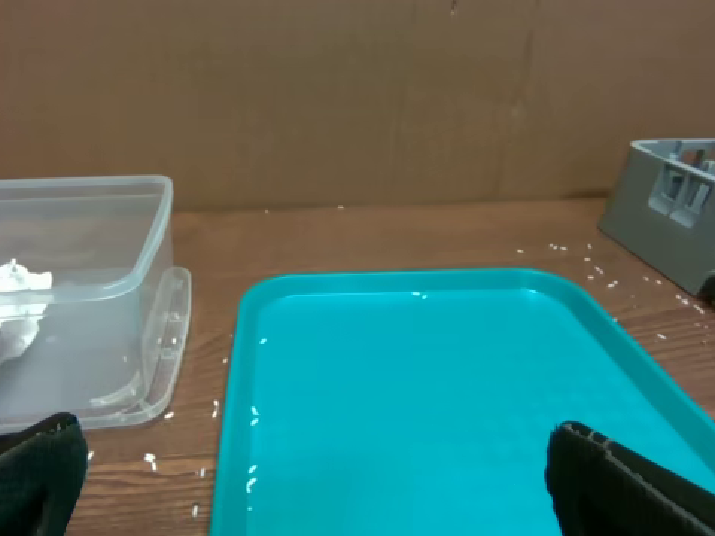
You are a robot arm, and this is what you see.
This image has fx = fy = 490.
(1) Which direction and how far sideways to align the fingertips with the tub at (x=125, y=300)?
[a] right: 0.105 m [b] left: 0.105 m
Solution: b
(2) How much farther forward along the gripper's axis is the tub at (x=125, y=300) than the fingertips?
[a] 0.159 m [b] 0.240 m
Solution: a
